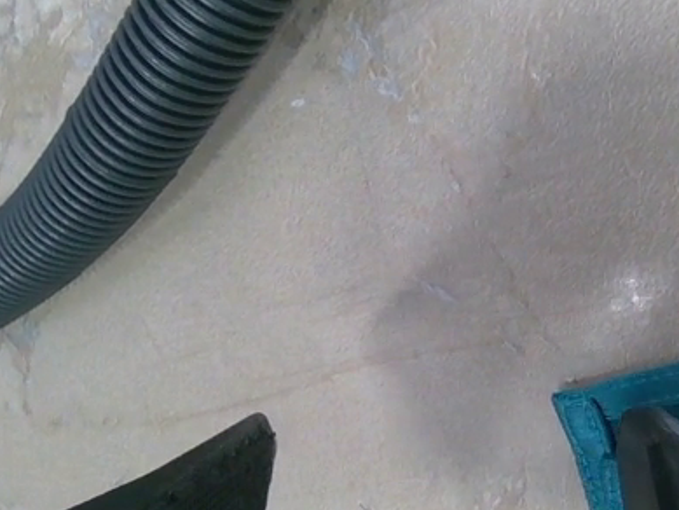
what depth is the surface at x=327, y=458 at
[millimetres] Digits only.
194
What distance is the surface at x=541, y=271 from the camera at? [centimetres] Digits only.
14.9
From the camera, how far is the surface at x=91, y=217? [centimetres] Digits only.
19.1
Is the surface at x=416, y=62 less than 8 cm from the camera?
No.
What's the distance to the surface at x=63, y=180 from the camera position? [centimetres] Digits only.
18.3
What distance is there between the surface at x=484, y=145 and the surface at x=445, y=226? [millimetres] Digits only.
19
